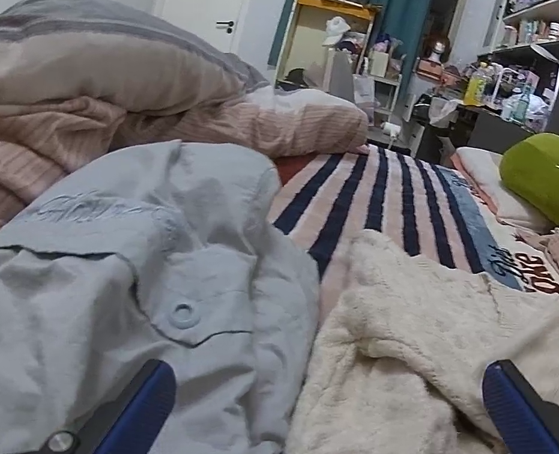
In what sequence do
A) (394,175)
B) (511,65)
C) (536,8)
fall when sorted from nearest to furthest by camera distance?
(394,175) → (536,8) → (511,65)

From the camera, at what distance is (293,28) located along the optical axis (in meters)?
2.742

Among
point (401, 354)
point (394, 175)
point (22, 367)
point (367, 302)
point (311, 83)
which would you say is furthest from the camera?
point (311, 83)

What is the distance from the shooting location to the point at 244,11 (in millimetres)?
2870

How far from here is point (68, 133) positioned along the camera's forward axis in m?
0.357

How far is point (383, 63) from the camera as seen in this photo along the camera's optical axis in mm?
2609

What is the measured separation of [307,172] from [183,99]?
36.3 centimetres

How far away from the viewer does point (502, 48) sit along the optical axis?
2029 mm

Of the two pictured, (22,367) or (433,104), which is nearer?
(22,367)

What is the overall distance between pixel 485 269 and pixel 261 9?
3.053 m

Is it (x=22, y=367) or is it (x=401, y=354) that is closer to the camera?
(x=22, y=367)

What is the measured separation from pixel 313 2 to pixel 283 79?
69.7cm

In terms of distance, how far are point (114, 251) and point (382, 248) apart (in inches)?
11.46

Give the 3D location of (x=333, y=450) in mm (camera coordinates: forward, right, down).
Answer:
(210, 32, 147)

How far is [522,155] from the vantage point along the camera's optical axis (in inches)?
35.32

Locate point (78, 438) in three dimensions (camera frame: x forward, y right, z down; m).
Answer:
(0.066, -0.049, 0.047)

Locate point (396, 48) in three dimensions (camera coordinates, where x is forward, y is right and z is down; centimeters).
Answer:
(260.6, 88.7, -145.7)

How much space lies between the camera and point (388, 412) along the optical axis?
0.239 meters

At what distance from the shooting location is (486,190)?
1.043m

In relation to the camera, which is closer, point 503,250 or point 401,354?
point 401,354

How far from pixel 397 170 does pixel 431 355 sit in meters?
0.929

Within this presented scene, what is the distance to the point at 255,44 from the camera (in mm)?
2967

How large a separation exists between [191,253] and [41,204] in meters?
0.136
